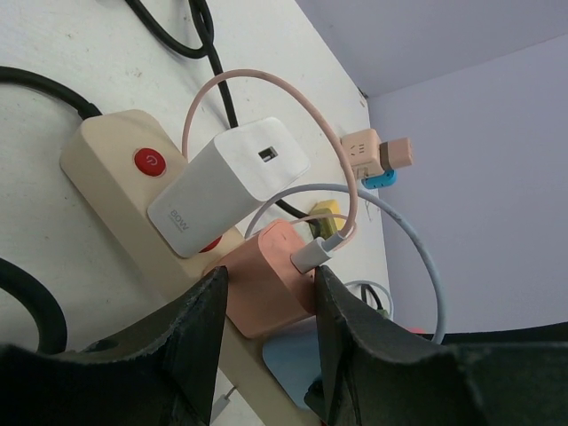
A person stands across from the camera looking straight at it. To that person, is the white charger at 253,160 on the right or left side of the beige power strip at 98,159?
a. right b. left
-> b
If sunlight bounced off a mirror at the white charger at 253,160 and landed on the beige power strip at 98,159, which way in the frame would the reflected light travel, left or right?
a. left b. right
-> a
